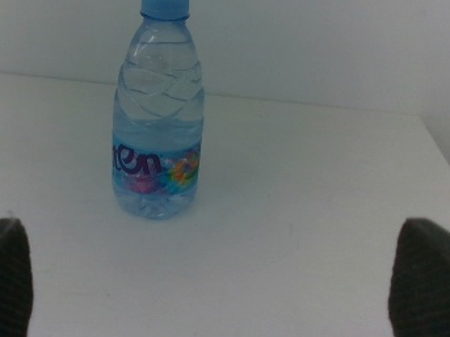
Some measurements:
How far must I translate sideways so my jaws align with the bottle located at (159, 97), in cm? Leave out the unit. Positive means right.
-2.2
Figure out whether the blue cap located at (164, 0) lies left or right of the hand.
left
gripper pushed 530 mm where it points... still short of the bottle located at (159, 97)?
No.
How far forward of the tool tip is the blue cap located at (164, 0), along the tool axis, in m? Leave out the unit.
0.278
